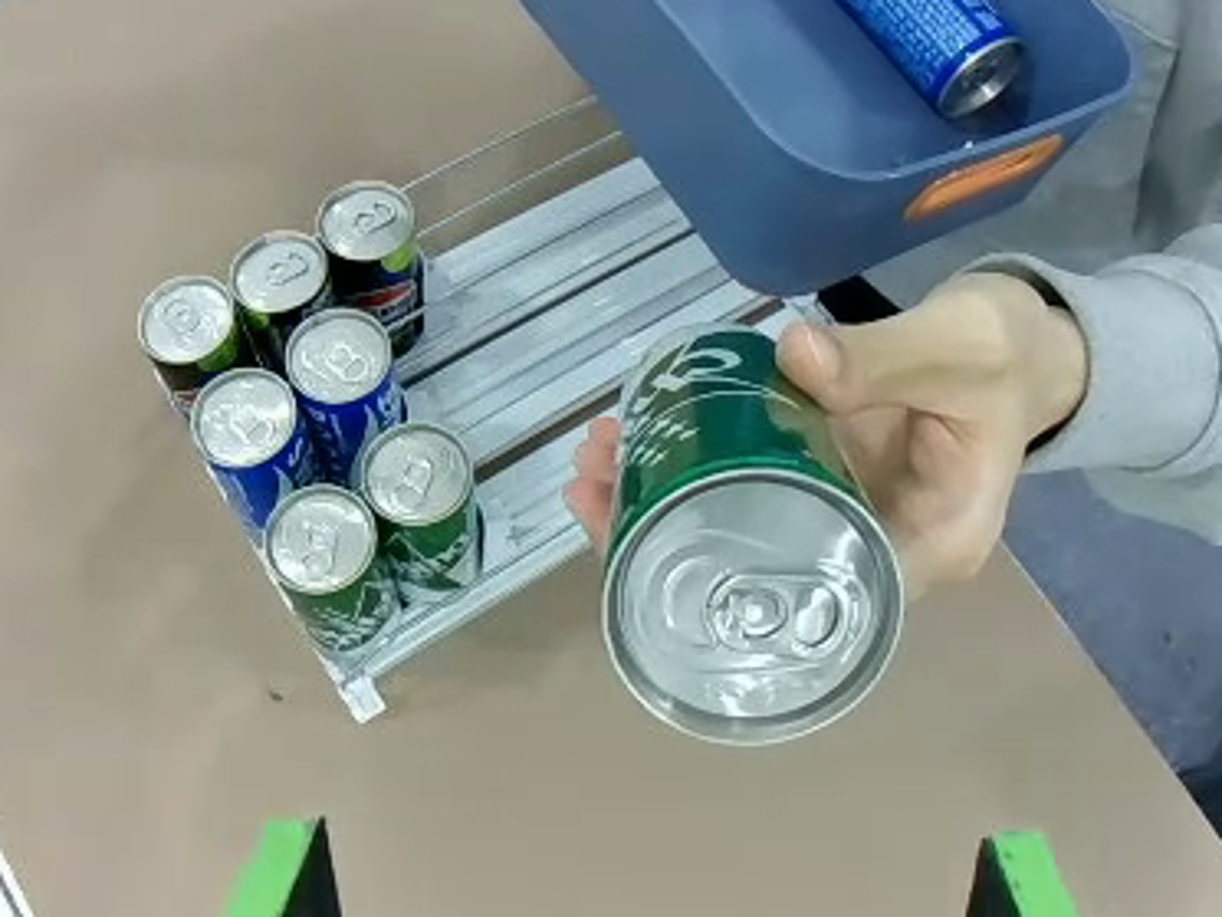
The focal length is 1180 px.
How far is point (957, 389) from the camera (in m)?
0.33
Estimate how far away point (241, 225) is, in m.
0.73
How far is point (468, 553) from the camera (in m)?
0.60
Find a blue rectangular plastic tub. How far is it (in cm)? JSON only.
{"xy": [813, 192], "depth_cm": 41.2}
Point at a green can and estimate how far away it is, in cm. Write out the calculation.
Position in the image: (753, 586)
Edge pixels: (609, 534), (885, 534)
Size in the image = 885 - 609 = 276 px
Physical size ≈ 5.2 cm
Distance = focal length · physical size / size in the image = 1180 · 5.2 / 276 = 22.2 cm
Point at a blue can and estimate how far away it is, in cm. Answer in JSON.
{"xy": [921, 11], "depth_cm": 49.0}
